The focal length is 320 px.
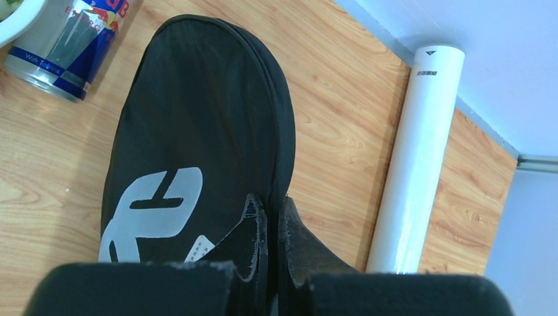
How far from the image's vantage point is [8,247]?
252 mm

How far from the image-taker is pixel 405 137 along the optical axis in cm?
43.8

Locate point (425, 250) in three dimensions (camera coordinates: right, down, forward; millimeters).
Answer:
(250, 156, 536)

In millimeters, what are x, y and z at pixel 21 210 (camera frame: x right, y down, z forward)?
(-210, 43, 254)

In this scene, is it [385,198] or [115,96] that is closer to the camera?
[115,96]

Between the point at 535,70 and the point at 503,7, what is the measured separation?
13.4 cm

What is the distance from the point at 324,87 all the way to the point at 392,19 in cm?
15.1

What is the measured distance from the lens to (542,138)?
0.609m

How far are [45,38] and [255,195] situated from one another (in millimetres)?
191

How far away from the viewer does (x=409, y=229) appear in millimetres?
420

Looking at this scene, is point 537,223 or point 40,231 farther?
point 537,223

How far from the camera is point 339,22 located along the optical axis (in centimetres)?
40.2

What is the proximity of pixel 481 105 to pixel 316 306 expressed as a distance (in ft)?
2.175

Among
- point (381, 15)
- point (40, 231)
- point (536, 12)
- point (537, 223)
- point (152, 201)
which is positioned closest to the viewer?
point (152, 201)

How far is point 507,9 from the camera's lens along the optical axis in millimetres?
354

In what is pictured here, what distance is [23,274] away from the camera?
10.16 inches

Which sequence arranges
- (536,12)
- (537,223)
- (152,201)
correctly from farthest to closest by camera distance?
(537,223)
(536,12)
(152,201)

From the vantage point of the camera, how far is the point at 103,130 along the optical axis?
28.0cm

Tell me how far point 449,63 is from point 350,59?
133mm

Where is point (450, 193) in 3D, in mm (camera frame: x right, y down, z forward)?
(303, 62, 558)

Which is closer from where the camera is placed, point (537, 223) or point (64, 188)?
point (64, 188)

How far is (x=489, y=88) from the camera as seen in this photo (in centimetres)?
51.1

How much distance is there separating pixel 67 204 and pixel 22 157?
5.1cm
